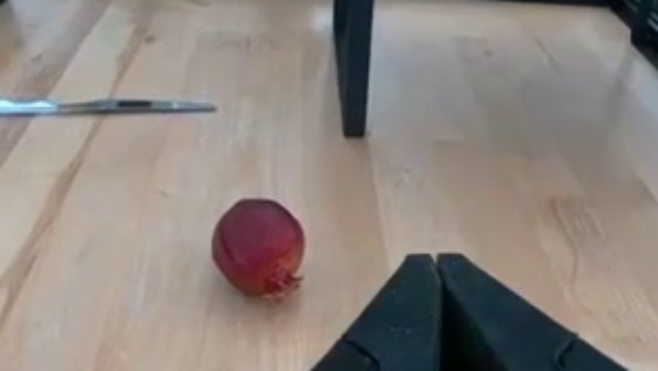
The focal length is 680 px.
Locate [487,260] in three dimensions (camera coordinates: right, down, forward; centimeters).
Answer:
(9.0, 4.3, 38.2)

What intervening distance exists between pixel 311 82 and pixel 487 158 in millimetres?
162

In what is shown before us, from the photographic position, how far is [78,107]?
49.4 centimetres

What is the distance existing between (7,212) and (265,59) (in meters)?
0.260

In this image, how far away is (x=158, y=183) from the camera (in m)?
0.426

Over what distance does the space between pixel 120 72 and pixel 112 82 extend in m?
0.021

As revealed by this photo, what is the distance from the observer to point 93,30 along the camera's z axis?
61.0 centimetres

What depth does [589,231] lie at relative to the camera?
0.409 meters

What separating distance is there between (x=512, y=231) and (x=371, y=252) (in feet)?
0.294

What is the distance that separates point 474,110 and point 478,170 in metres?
0.088

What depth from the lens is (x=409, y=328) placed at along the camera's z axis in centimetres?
7.7

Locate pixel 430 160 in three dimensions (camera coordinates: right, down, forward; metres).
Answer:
(0.071, -0.018, 0.466)

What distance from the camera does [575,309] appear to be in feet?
1.161

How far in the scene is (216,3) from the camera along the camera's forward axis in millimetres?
684

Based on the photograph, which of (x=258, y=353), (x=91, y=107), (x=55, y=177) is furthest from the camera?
(x=91, y=107)

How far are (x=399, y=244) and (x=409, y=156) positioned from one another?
0.320 feet

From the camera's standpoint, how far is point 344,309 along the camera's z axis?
1.136ft

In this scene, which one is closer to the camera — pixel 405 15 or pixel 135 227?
pixel 135 227

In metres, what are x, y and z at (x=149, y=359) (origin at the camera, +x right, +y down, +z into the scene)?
(-0.081, 0.079, 0.315)

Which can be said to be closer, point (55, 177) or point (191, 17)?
point (55, 177)

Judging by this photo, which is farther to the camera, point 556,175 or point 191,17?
point 191,17

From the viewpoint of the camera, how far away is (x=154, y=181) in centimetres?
42.7

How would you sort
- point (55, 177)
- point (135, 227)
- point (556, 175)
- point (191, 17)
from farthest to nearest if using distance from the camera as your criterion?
point (191, 17), point (556, 175), point (55, 177), point (135, 227)
